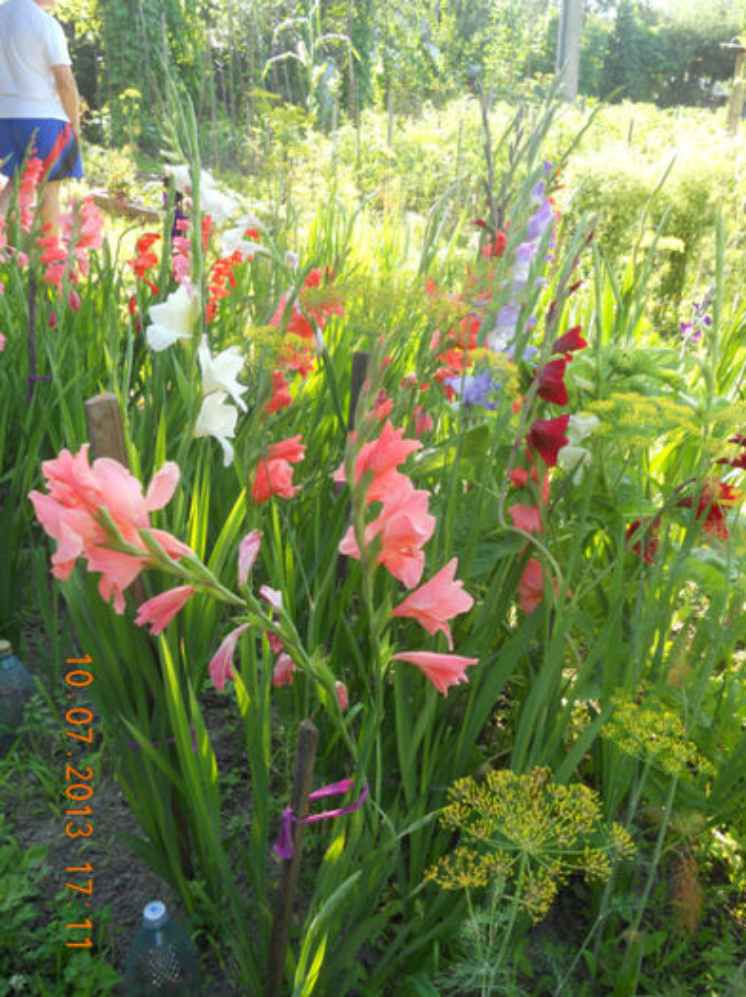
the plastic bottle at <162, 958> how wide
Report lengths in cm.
7.9
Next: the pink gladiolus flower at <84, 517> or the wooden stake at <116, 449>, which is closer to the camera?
pink gladiolus flower
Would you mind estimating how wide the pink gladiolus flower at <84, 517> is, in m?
0.129
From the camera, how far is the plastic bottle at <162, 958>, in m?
1.295
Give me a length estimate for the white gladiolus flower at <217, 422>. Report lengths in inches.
3.4
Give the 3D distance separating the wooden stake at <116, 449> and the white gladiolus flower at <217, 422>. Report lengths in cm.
11.8
